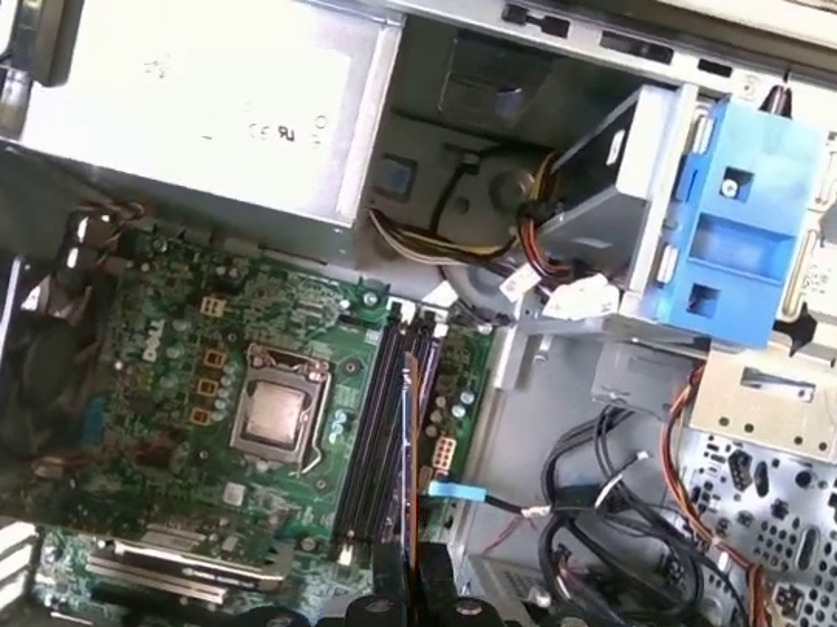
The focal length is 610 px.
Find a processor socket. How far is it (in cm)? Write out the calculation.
Pixel: (283, 395)
Edge pixels: (273, 460), (294, 353)
Apparent size = √((294 − 273)² + (460 − 353)²) = 109 px
True size ≈ 6.7 cm
Depth = focal length × true size ÷ apparent size = 610 × 6.7 ÷ 109 = 37.5 cm
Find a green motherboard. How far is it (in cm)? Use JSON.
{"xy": [234, 367], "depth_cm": 36.9}
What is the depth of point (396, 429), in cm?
37.2
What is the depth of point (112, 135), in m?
0.227
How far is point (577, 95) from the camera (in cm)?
26.0
